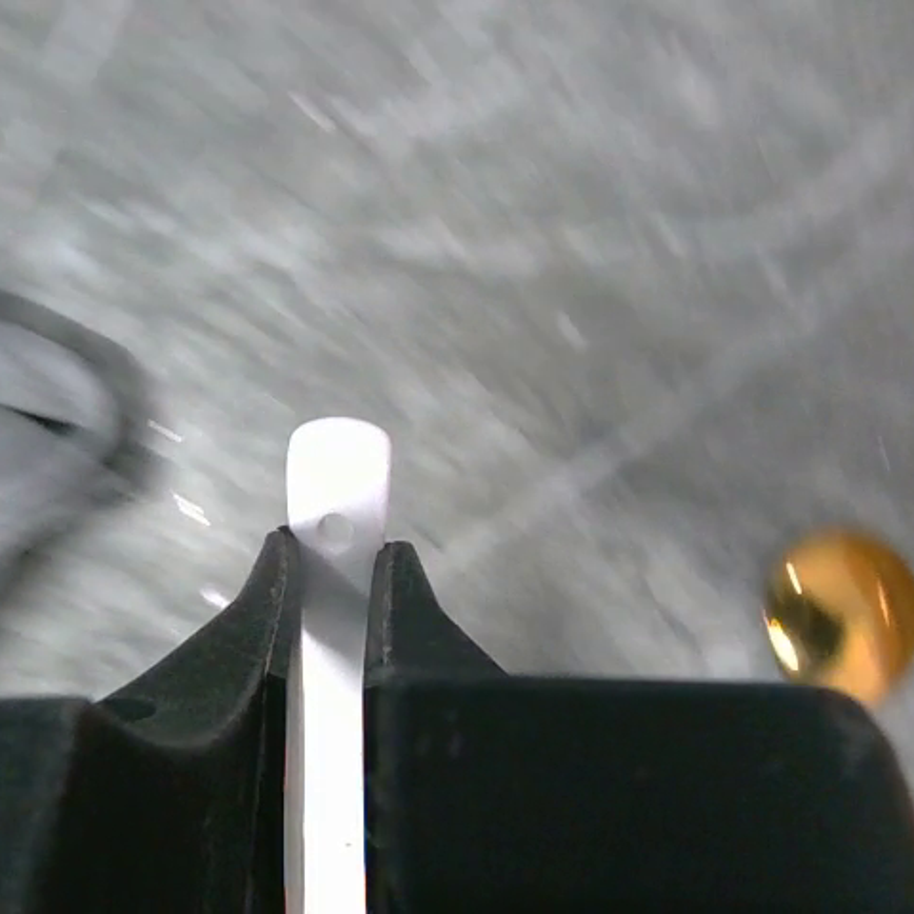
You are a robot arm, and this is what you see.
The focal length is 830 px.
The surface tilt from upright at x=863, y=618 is 84 deg.
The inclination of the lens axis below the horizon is 80 deg.
